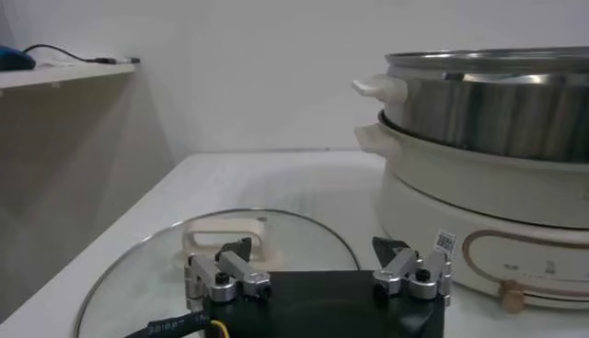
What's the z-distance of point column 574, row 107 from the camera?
It's roughly 20cm from the lens.
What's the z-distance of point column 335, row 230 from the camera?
It's roughly 41cm from the lens.
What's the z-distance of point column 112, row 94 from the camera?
It's roughly 68cm from the lens.
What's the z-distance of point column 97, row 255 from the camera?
It's roughly 38cm from the lens.
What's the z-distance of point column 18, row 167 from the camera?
It's roughly 76cm from the lens.
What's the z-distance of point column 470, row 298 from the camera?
It's roughly 29cm from the lens.
